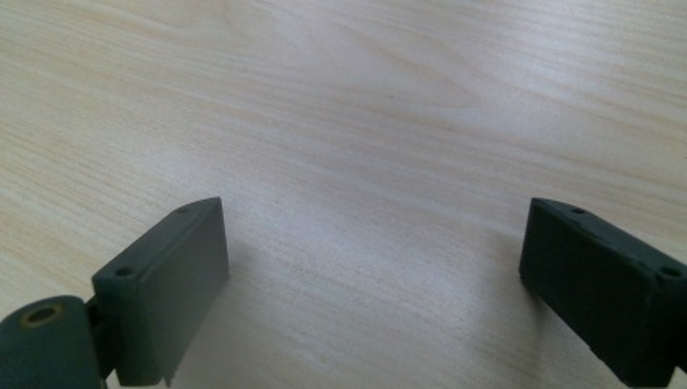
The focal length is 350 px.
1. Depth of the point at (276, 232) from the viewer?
roughly 10.6 cm
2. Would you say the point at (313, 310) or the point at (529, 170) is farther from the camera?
the point at (529, 170)
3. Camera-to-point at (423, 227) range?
roughly 10.6 cm
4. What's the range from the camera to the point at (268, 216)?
roughly 10.8 cm
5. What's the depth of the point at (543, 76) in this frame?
roughly 13.5 cm
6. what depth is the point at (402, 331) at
roughly 9.2 cm
